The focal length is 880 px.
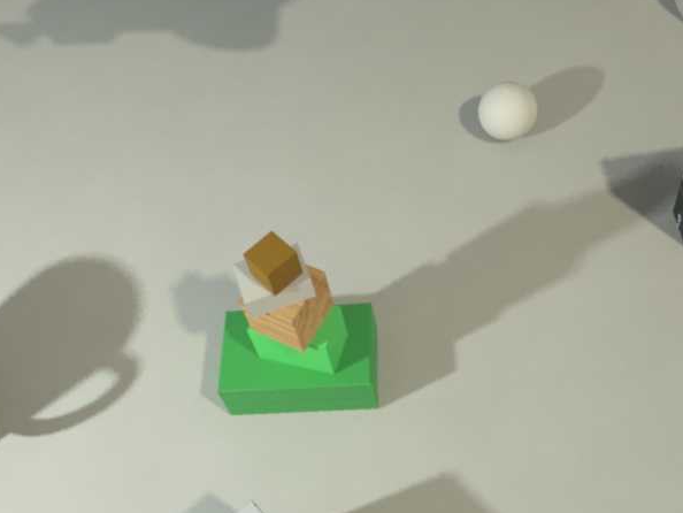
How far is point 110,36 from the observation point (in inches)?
31.48

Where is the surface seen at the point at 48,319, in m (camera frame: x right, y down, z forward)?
(-0.211, 0.045, 0.633)

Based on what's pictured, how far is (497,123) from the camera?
2.096 ft

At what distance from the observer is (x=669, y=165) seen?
63.2 centimetres

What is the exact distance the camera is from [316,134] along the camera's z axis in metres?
0.697

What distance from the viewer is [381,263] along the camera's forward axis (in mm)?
619

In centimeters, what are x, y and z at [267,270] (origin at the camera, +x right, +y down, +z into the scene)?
(-3.8, 0.7, 45.4)

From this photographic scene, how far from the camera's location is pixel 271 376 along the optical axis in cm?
54.0

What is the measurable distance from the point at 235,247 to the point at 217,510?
0.639ft

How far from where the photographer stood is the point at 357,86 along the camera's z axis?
28.33 inches

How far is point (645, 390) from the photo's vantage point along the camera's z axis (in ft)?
1.771
